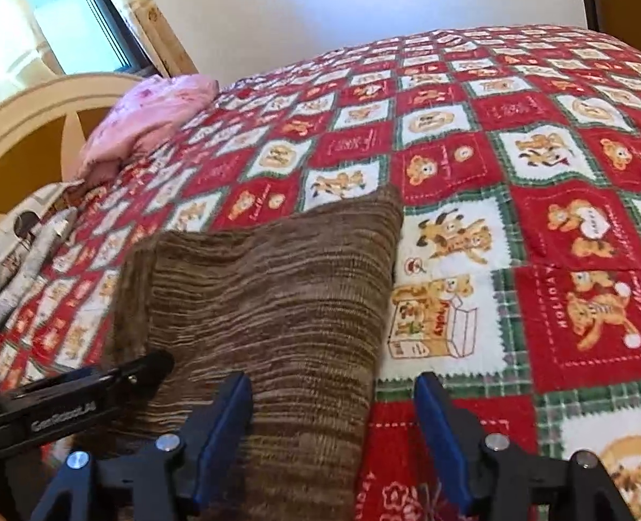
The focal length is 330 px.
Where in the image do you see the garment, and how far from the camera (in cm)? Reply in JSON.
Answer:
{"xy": [275, 293], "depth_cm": 16.1}

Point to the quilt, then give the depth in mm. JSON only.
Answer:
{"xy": [607, 250], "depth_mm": 142}

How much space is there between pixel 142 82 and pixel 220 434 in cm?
146.6

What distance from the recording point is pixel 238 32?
67.78 inches

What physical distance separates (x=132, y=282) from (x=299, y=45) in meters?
2.073

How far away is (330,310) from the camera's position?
5.48 inches

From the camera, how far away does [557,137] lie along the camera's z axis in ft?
0.736

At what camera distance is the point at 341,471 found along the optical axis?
9.5cm

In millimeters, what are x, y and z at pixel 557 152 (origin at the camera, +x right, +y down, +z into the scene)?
(196, -97, 213)

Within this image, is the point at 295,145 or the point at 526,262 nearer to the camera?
the point at 526,262

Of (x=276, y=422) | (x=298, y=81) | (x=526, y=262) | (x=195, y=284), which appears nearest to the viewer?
(x=276, y=422)

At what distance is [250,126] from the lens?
57.8 centimetres

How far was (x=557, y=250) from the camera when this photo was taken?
0.521 feet

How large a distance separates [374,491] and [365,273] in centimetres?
10.1

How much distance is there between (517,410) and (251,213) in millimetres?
292

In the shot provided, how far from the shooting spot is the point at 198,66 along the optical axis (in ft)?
6.175

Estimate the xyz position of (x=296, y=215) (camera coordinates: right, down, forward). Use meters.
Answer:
(-0.016, -0.030, 0.216)

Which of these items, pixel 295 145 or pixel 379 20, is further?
pixel 379 20

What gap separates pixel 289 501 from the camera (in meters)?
0.086
